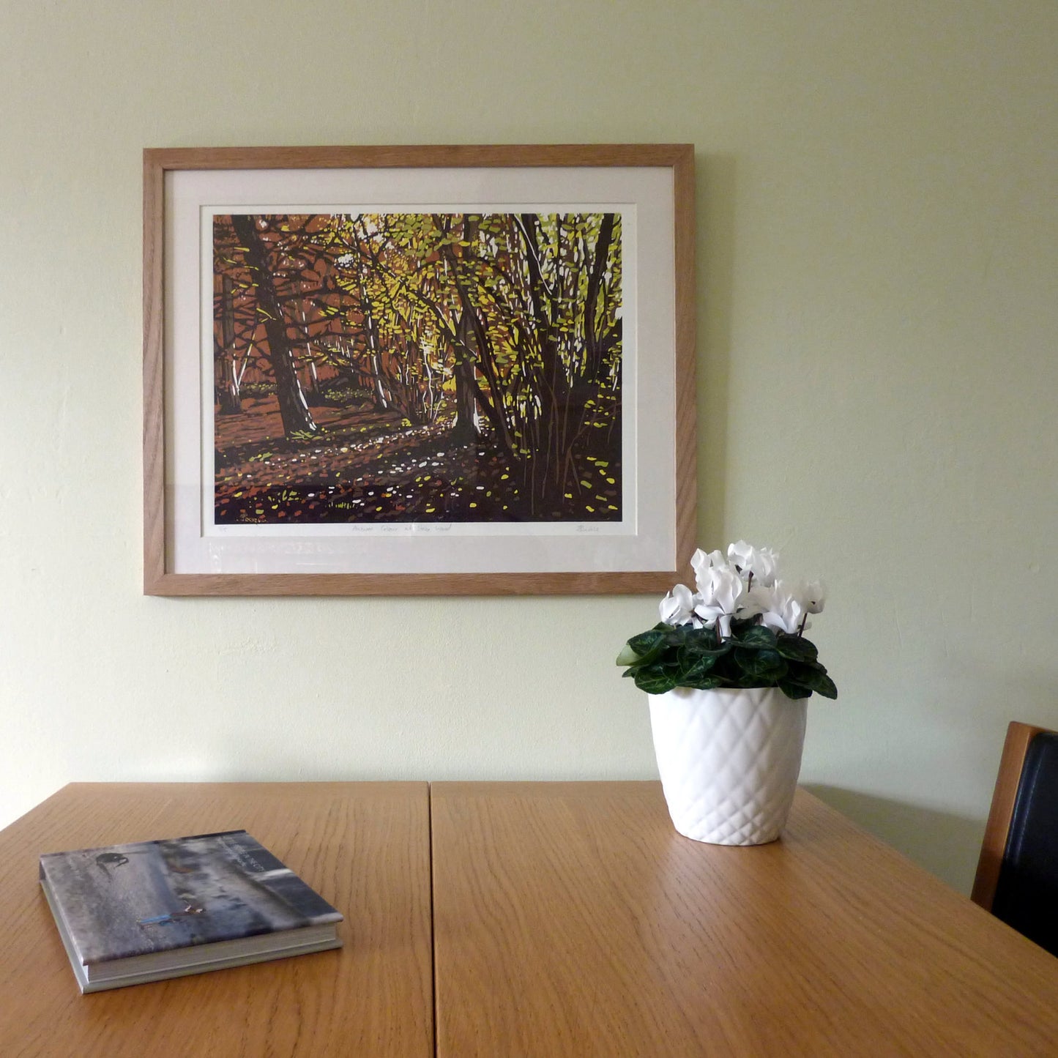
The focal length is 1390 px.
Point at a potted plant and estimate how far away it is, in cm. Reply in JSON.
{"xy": [731, 693], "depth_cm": 123.5}
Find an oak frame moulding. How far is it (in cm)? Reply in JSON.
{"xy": [430, 334], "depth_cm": 147.6}
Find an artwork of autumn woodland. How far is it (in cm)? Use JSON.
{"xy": [419, 368], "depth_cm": 147.7}
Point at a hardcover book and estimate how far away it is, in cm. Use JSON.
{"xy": [180, 909], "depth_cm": 104.7}
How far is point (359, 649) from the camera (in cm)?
148.8
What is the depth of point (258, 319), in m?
1.48
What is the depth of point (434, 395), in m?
1.48
